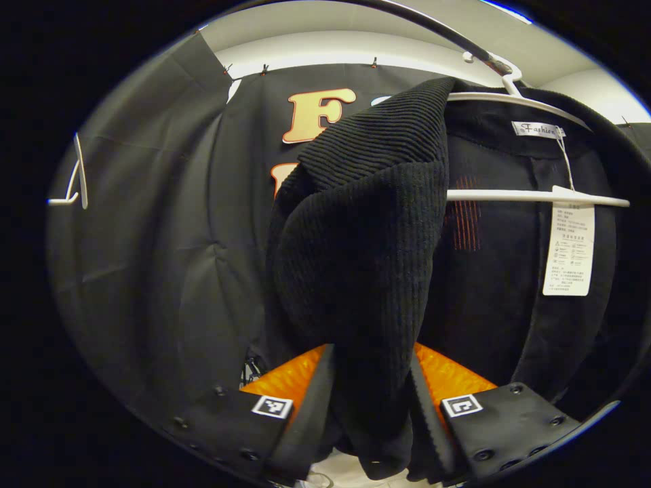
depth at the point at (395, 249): 9.6 cm
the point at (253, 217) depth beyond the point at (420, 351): 72.8 cm
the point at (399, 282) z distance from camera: 9.6 cm
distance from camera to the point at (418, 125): 9.6 cm
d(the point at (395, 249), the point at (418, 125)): 8.0 cm
